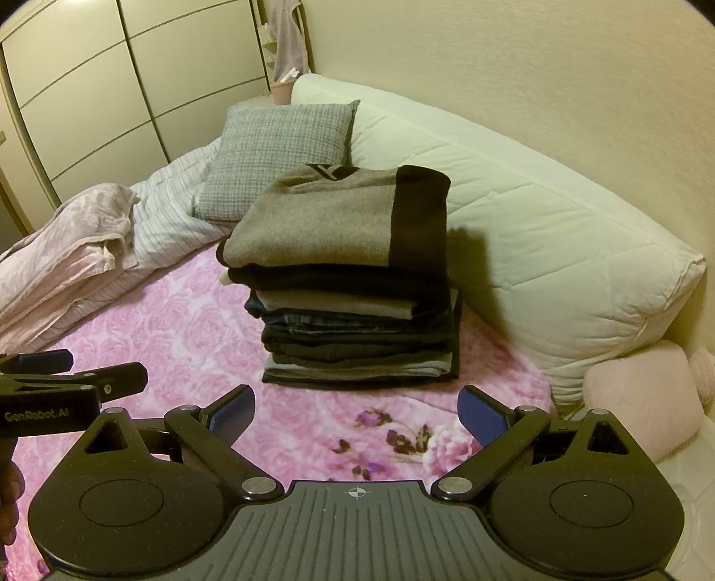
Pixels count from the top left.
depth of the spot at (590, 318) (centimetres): 40.4
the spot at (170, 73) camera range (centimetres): 133.2
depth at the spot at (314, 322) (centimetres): 47.7
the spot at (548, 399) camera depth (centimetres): 49.8
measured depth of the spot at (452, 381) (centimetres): 52.7
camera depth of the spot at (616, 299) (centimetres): 36.1
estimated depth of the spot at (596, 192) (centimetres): 39.6
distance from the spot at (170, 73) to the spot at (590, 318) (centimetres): 223.9
